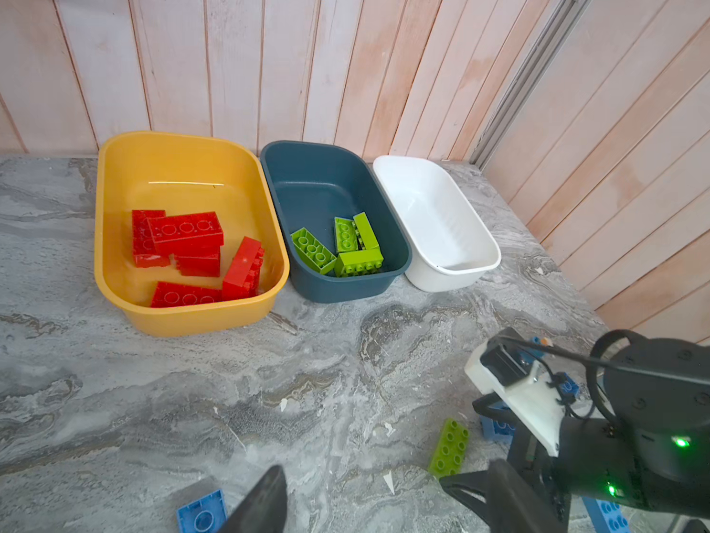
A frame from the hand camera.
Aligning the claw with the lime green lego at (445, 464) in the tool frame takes 2.4 inches right and 8.8 inches down.
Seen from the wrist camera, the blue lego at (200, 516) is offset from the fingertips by 5.7 inches left.
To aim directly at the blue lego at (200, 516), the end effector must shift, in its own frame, down.
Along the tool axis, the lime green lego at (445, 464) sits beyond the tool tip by 6.6 inches.
